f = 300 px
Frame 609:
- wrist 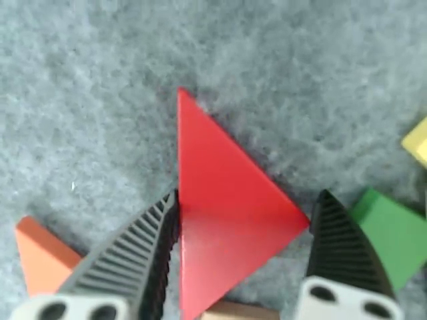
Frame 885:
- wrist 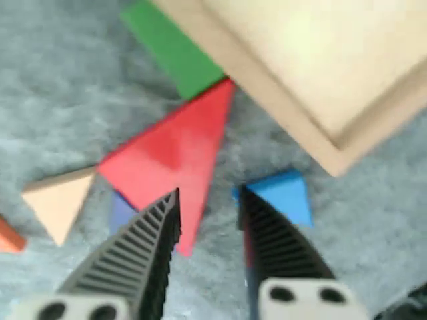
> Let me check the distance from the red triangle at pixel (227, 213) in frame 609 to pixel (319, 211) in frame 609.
The distance is about 3.2 centimeters.
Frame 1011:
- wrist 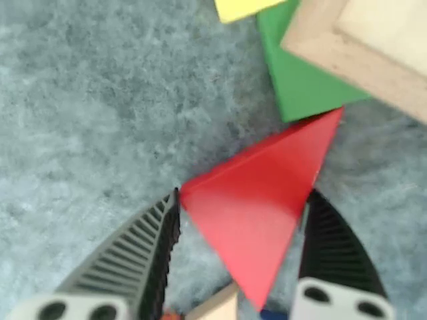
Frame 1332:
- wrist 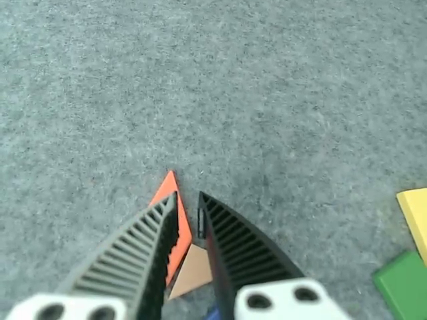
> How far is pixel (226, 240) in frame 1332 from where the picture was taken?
Around 10.1 centimeters.
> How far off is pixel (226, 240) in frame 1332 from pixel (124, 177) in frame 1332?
They're about 12.3 centimeters apart.
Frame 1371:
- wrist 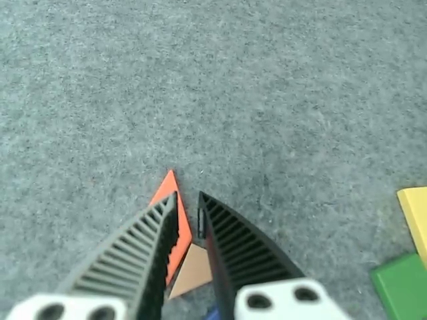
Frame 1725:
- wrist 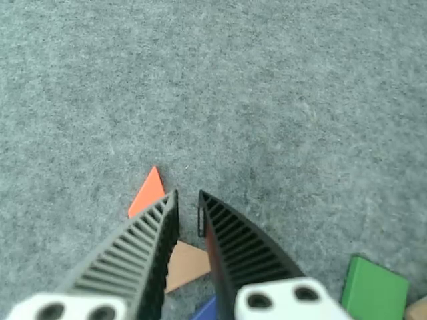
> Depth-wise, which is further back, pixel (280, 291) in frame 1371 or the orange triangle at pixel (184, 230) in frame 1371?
Looks like the orange triangle at pixel (184, 230) in frame 1371.
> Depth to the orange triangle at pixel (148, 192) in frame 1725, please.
Maybe 18.8 centimeters.
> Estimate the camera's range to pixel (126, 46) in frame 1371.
About 24.7 centimeters.
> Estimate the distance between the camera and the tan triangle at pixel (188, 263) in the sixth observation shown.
I'd say 17.6 centimeters.
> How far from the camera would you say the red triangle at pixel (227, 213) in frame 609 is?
About 11.1 centimeters from the camera.
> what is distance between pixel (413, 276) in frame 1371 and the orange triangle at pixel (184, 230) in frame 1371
I'd say 15.2 centimeters.
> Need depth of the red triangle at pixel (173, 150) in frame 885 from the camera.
It's roughly 12.8 centimeters from the lens.
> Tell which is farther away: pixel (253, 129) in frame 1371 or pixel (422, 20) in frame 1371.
Pixel (422, 20) in frame 1371 lies farther out.
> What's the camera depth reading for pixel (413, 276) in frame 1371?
Around 19.6 centimeters.
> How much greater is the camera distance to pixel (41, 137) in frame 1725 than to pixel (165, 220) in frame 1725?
9.4 centimeters, approximately.
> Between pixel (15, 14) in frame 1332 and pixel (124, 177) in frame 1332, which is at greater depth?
I think pixel (15, 14) in frame 1332.
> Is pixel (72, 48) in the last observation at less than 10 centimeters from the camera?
No.
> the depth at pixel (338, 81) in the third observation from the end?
Around 26.2 centimeters.
